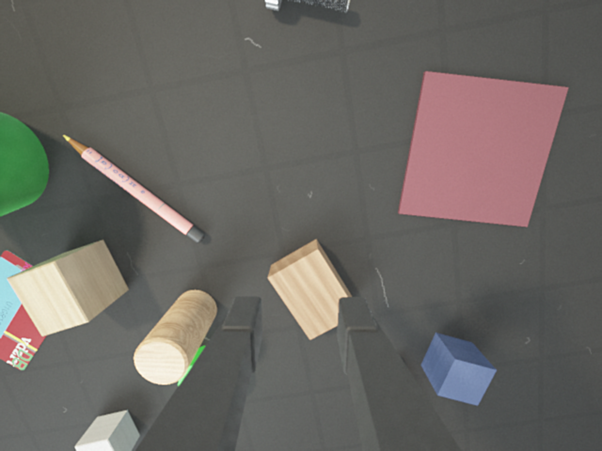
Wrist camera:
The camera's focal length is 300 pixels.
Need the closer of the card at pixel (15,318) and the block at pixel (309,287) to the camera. the block
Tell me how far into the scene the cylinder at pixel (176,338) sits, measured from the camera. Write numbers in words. seventeen centimetres
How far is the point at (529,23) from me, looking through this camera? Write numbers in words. eighteen centimetres
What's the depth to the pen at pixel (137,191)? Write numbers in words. twenty centimetres
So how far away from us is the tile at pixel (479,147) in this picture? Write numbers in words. nineteen centimetres
